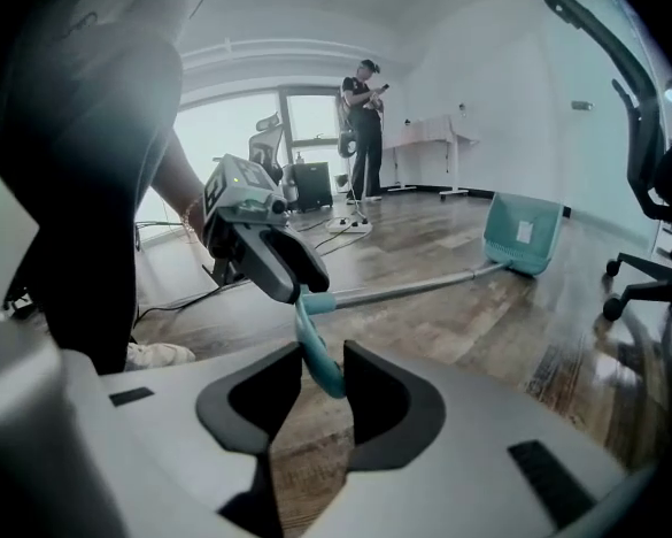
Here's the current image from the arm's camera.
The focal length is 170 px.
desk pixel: (432, 131)
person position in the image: (362, 131)
